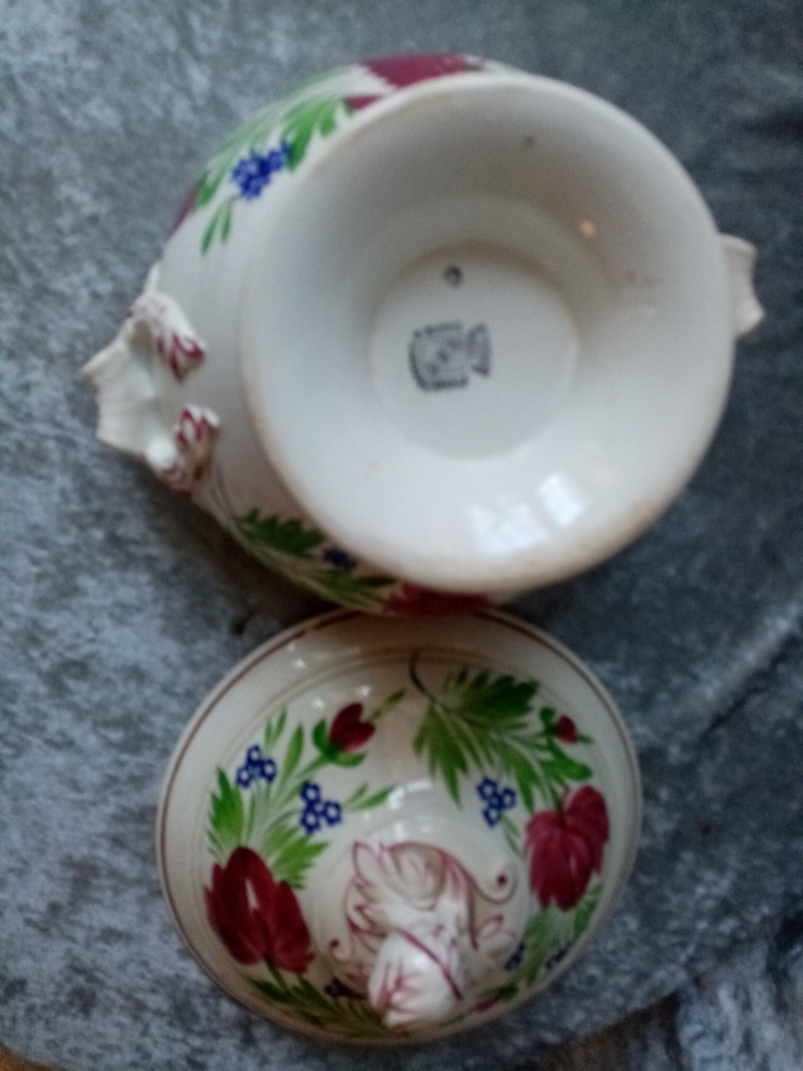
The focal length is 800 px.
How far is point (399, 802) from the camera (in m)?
0.294
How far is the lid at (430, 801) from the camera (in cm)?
34.6
